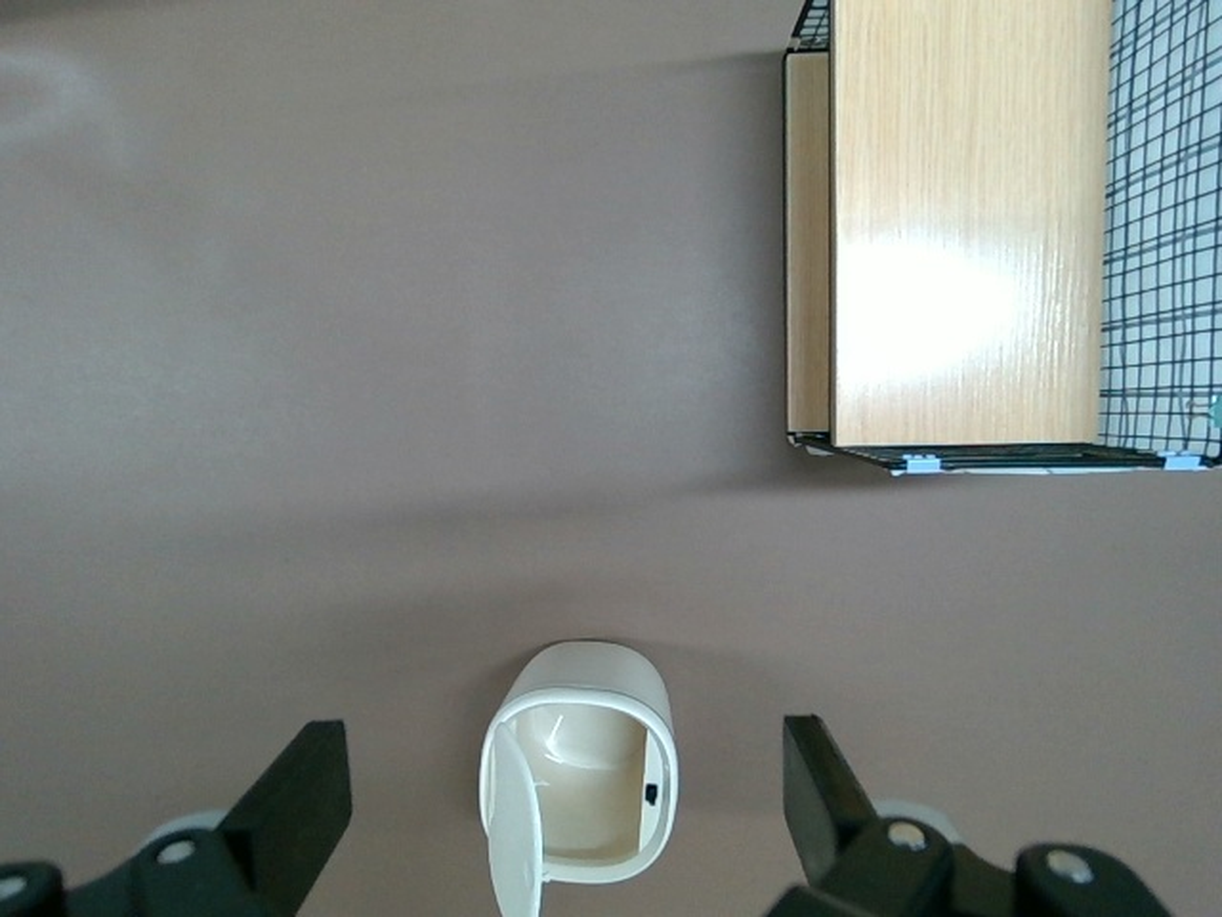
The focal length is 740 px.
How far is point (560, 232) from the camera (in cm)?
59.3
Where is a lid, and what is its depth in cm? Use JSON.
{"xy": [516, 826], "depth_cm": 47.1}
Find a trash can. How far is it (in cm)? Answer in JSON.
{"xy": [579, 763], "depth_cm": 60.0}
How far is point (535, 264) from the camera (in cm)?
59.6
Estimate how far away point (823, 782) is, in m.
0.111
